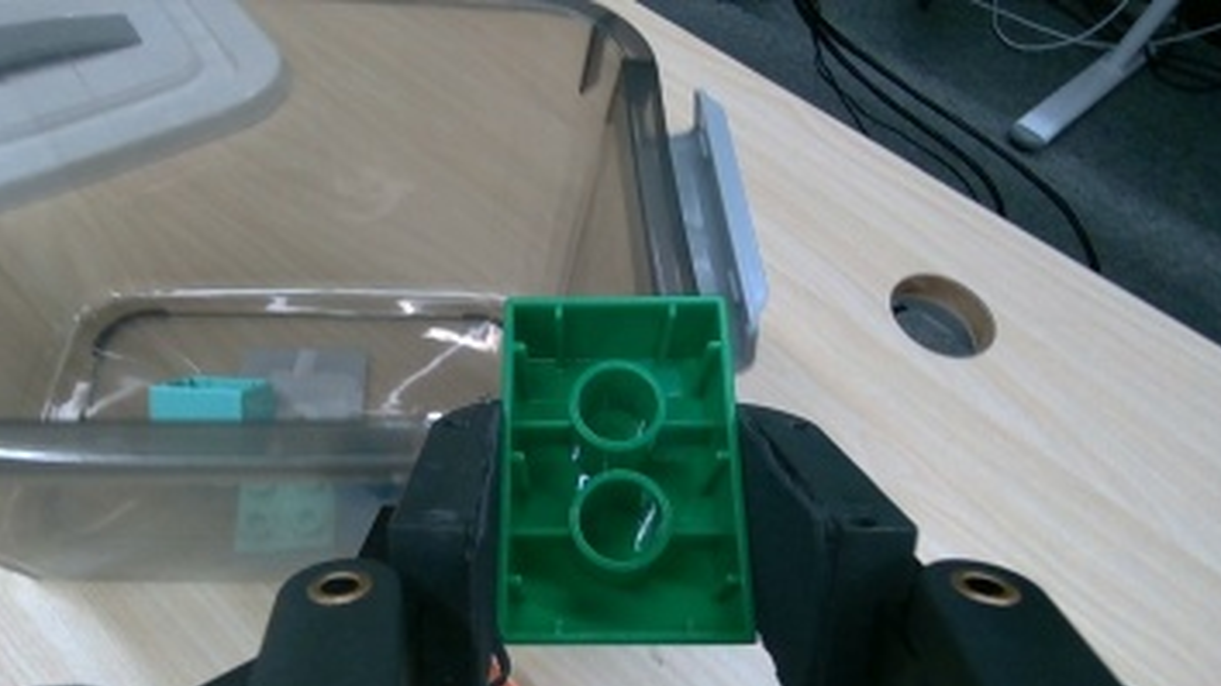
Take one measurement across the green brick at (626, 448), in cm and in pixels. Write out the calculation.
Actual size ~ 4.5 cm
Edge pixels: (626, 298), (626, 642)
Size in the image = 642 - 298 = 344 px
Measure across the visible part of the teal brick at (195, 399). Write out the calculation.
Actual size ~ 4.3 cm
Edge pixels: (150, 399), (274, 399)
Size in the image = 274 - 150 = 124 px
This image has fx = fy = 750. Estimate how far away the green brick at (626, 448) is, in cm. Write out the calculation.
Depth = focal length * actual size / size in the image = 750 * 4.5 / 344 = 9.8 cm
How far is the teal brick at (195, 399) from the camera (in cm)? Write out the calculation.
Depth = focal length * actual size / size in the image = 750 * 4.3 / 124 = 26.0 cm
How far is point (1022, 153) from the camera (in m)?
1.48
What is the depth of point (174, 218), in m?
0.30
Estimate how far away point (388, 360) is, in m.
0.31
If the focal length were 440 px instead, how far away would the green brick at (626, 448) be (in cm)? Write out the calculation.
Depth = focal length * actual size / size in the image = 440 * 4.5 / 344 = 5.8 cm
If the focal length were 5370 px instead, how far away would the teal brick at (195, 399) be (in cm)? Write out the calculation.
Depth = focal length * actual size / size in the image = 5370 * 4.3 / 124 = 186.2 cm
